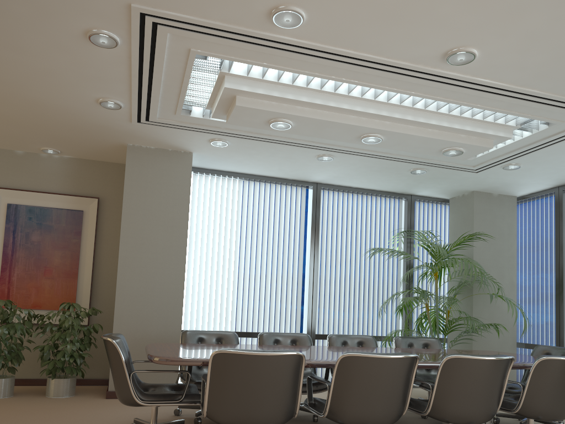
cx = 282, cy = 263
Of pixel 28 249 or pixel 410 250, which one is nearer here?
pixel 28 249

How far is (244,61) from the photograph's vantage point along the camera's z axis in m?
3.78

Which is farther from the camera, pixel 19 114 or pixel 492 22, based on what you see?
pixel 19 114

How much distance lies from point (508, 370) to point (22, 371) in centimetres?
567

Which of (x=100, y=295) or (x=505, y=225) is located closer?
(x=100, y=295)

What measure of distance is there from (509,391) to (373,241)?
3.25m

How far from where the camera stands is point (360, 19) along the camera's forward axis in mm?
3190

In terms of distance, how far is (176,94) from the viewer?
4451 mm

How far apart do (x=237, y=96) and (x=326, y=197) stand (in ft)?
11.4

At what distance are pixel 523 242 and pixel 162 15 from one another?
6.54 m

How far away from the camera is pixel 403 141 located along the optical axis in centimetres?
487

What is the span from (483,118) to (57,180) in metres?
5.29

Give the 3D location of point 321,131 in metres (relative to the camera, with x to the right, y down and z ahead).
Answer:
(0.38, -1.28, 4.72)

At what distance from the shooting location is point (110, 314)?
660 cm

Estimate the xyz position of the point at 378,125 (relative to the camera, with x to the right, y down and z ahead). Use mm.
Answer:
(902, -1307, 4585)

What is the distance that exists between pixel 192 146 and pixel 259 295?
2.35 meters

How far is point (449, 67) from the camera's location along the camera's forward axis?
3.75m

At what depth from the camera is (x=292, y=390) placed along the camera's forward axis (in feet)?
10.9

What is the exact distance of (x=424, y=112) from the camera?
460 centimetres

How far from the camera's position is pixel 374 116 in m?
4.51

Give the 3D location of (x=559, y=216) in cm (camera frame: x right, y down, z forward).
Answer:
(391, -67, 686)

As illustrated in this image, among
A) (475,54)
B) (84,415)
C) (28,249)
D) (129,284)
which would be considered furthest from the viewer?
(28,249)

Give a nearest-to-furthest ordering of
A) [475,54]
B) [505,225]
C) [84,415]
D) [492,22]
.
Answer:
1. [492,22]
2. [475,54]
3. [84,415]
4. [505,225]
